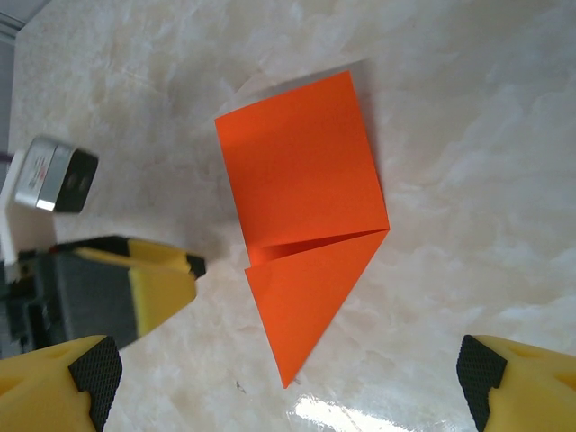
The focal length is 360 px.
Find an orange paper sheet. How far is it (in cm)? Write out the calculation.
Pixel: (309, 198)
Edge pixels: (247, 247), (385, 211)
Apparent size = √((385 − 247)² + (247 − 211)²) = 143 px
True size ≈ 9.6 cm
Distance = focal length × true size / apparent size = 360 × 9.6 / 143 = 24.2 cm
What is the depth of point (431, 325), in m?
0.198
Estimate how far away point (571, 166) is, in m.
0.166
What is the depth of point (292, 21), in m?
0.272
